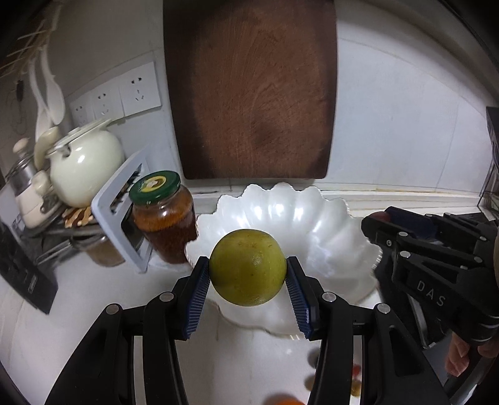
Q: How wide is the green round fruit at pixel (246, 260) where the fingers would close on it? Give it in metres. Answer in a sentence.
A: From the image, the width of the green round fruit at pixel (246, 260) is estimated at 0.042 m.
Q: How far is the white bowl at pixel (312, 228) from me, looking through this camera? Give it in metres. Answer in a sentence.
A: The distance from the camera to the white bowl at pixel (312, 228) is 0.350 m.
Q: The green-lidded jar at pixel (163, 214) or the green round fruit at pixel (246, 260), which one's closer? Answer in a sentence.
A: In the comparison between the green round fruit at pixel (246, 260) and the green-lidded jar at pixel (163, 214), the closer to the camera is the green round fruit.
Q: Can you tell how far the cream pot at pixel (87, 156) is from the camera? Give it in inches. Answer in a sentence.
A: In camera coordinates, the cream pot at pixel (87, 156) has a depth of 8.4 in.
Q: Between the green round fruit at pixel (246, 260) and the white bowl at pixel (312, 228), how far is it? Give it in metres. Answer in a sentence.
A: The white bowl at pixel (312, 228) and the green round fruit at pixel (246, 260) sit about 0.285 m from each other.
